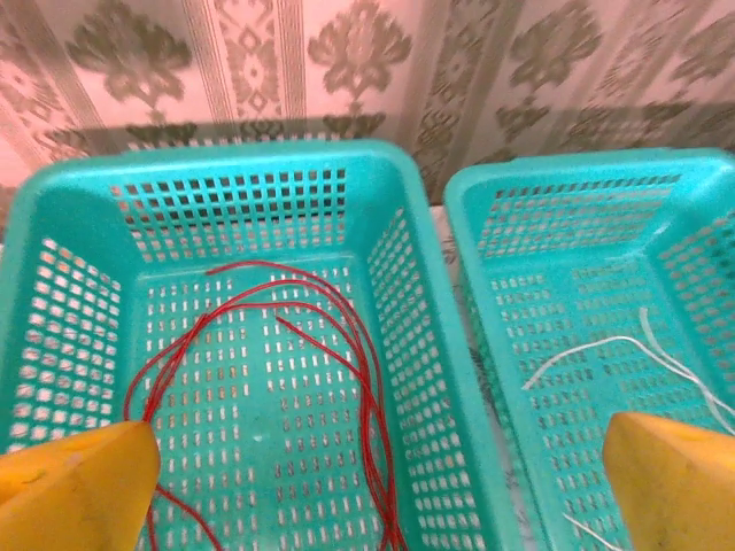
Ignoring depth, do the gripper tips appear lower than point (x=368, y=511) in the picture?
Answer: No
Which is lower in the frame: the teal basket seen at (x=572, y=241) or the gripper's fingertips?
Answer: The gripper's fingertips
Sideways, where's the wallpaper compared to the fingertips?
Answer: Right by 6.8cm
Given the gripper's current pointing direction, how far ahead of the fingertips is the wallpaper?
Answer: 29.4cm
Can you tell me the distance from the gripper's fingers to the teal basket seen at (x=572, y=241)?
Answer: 36.9cm
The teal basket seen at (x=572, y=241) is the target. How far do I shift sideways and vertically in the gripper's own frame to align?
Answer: Right by 18.1cm, then down by 7.8cm
